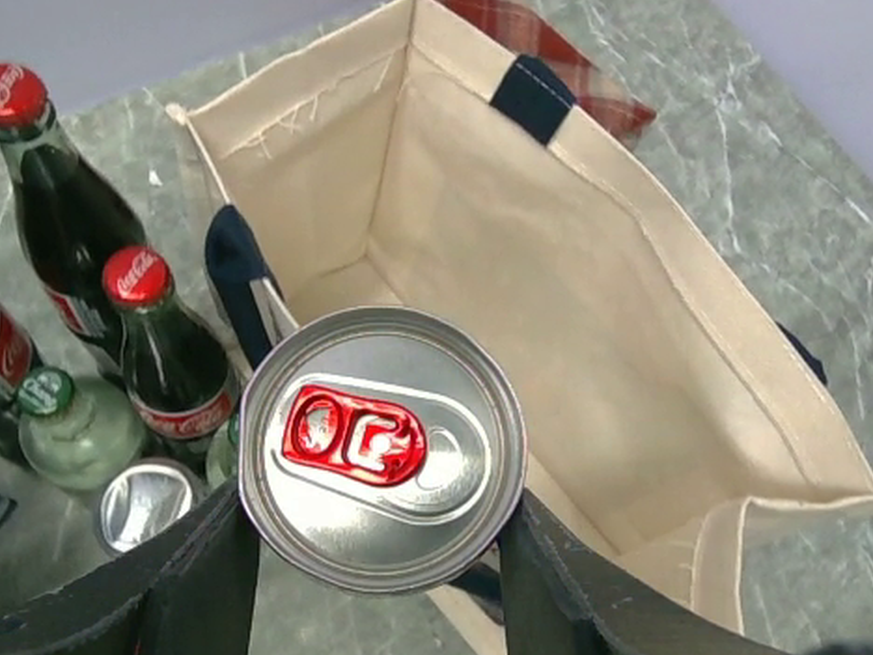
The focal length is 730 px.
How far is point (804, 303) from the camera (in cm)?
64.8
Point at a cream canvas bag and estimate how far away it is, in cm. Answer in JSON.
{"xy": [586, 277], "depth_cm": 41.2}
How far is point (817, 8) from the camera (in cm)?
70.1
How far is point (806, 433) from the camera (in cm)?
33.2
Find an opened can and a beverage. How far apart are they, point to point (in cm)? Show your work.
Opened can: pixel (153, 508), depth: about 36.4 cm
Beverage: pixel (383, 448), depth: about 12.9 cm
Gap across the image: about 13.2 cm
Depth gap = 36.4 - 12.9 = 23.5 cm
Total distance = sqrt(gap across the image^2 + depth gap^2) = sqrt(13.2^2 + 23.5^2) = 27.0 cm
